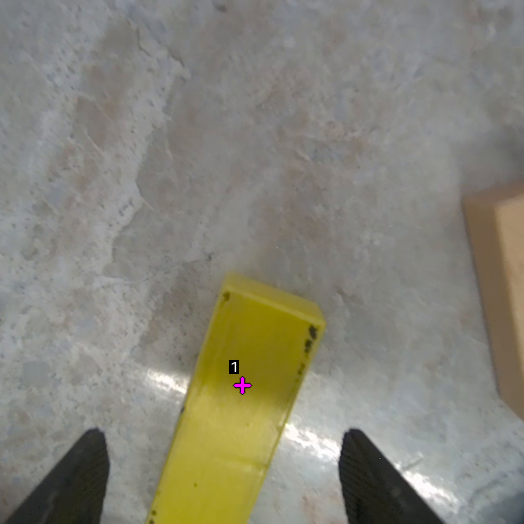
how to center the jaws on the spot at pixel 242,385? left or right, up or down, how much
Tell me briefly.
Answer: Correction is 0 cm right and 1 cm up.
